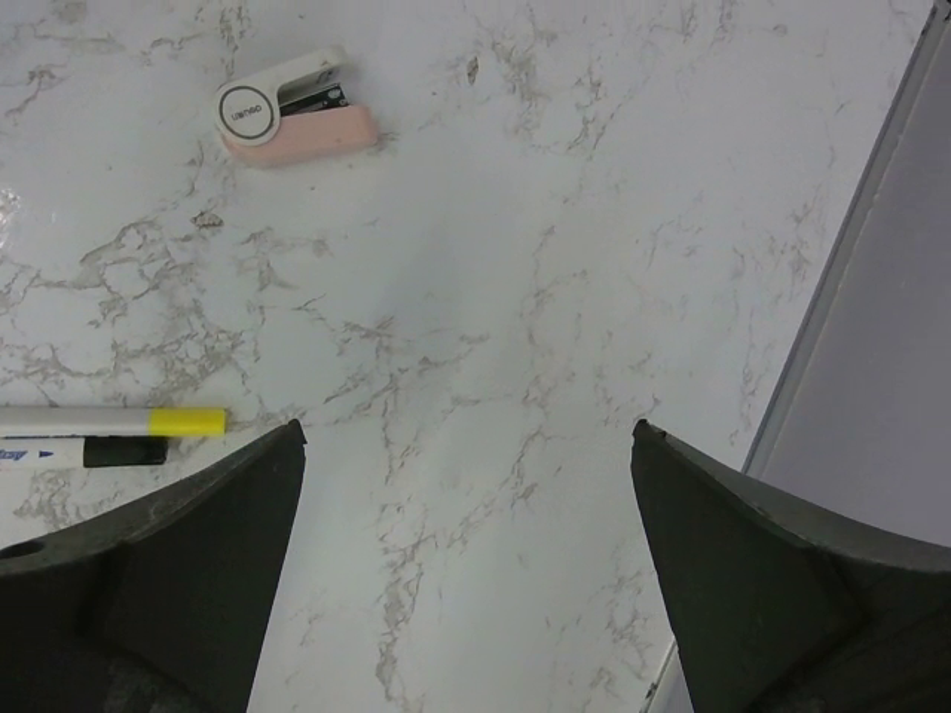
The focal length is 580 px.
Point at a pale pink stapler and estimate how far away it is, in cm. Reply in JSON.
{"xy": [286, 115], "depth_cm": 24.6}
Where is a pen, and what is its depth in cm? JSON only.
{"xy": [21, 422], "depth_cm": 23.2}
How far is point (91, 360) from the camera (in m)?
0.25
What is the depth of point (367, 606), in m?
0.30
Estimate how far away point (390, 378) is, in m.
0.29
